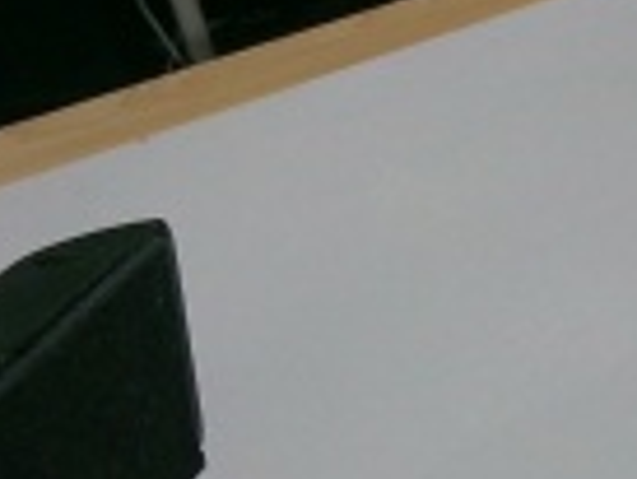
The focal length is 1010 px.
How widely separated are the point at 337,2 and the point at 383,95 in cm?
196.1

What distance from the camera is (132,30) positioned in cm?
201.9

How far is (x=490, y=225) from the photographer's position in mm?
336

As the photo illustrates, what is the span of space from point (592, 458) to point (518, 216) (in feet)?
0.37

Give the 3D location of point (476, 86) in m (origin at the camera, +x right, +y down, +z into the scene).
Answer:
(0.066, -0.063, 0.418)

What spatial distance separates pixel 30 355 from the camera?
7.8 cm

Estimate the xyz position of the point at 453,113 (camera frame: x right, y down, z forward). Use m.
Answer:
(0.054, -0.050, 0.403)

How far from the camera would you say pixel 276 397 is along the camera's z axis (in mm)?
293

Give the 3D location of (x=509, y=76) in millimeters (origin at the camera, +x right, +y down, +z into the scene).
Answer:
(79, -68, 419)

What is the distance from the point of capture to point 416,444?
264mm

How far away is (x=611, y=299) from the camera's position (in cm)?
28.9

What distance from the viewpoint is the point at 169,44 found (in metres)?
1.96

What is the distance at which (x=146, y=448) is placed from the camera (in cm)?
9.0

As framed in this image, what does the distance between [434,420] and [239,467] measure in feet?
0.17

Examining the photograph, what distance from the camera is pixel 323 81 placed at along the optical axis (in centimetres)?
45.3
